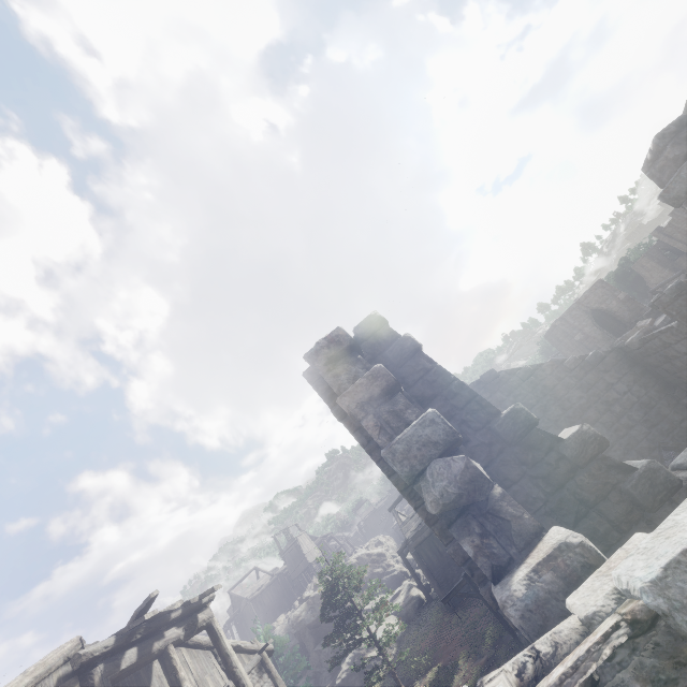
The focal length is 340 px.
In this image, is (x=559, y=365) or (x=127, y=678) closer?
(x=127, y=678)

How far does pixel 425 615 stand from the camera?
1131 inches

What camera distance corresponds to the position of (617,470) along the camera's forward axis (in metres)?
5.43

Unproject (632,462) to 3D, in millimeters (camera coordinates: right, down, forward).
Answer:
(4820, 1976, 5723)

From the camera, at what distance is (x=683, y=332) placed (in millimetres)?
11297

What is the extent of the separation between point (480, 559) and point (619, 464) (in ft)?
13.6

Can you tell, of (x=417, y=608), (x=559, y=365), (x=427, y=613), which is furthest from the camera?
(x=417, y=608)

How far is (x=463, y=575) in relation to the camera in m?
13.5

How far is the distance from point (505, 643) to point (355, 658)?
625 inches

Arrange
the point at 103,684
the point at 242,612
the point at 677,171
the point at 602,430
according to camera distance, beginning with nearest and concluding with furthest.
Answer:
the point at 677,171, the point at 103,684, the point at 602,430, the point at 242,612

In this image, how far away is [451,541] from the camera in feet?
17.9

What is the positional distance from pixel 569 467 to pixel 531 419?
90cm

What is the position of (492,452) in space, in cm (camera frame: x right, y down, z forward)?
(260, 190, 600)

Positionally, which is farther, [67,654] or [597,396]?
[597,396]

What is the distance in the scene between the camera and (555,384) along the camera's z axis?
47.6ft

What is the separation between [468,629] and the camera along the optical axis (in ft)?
69.9

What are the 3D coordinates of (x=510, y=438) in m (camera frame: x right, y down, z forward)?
(2.89, 1.65, 5.96)

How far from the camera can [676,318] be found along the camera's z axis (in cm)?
1067

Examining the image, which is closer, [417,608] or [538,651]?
[538,651]

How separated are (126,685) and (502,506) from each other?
551 inches

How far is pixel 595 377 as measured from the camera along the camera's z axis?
14.3 m

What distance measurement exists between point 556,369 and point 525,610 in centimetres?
1475

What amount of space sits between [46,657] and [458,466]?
10634mm
